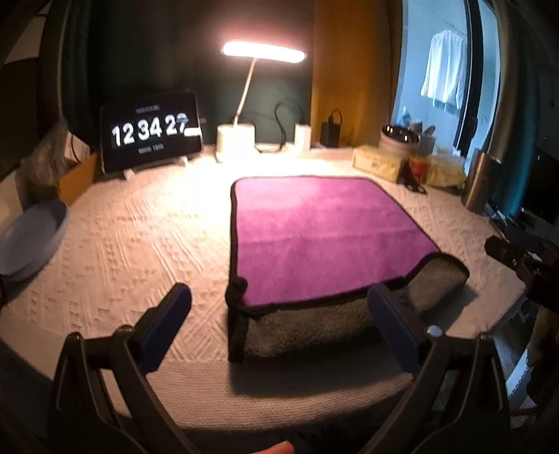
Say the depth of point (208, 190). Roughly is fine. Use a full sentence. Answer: From where the picture was taken, point (208, 190) is about 35 cm away.
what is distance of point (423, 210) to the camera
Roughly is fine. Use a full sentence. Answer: In this image, the depth of point (423, 210) is roughly 35 cm.
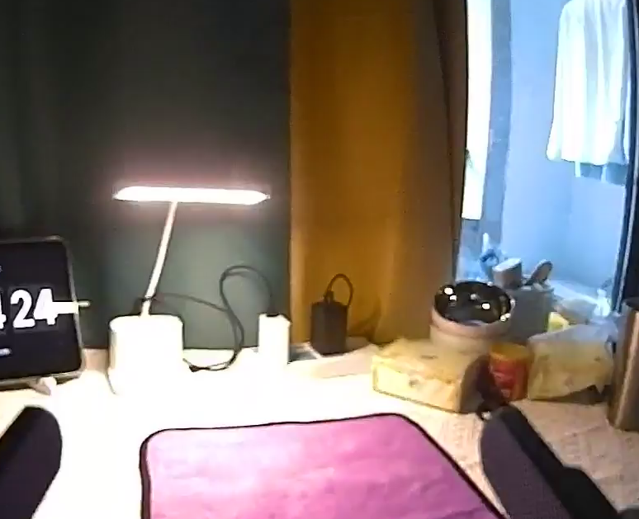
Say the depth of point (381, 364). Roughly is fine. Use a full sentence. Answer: From where the picture was taken, point (381, 364) is about 63 cm away.
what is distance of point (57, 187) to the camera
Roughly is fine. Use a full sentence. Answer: In this image, the depth of point (57, 187) is roughly 59 cm.
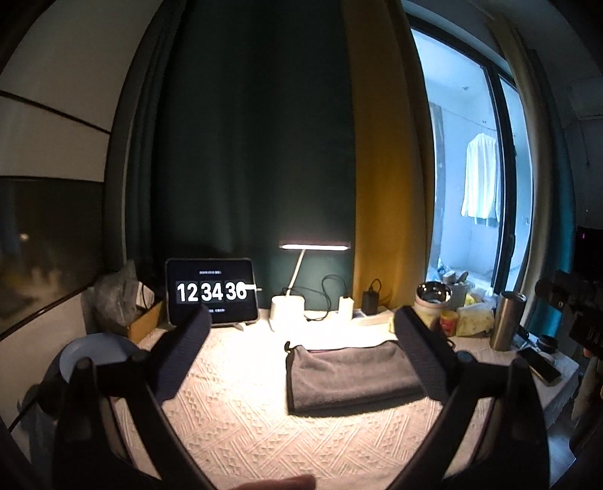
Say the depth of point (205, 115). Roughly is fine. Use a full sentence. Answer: From where the picture was taken, point (205, 115) is about 55 cm away.
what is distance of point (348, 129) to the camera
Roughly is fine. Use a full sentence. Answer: In this image, the depth of point (348, 129) is roughly 60 cm.
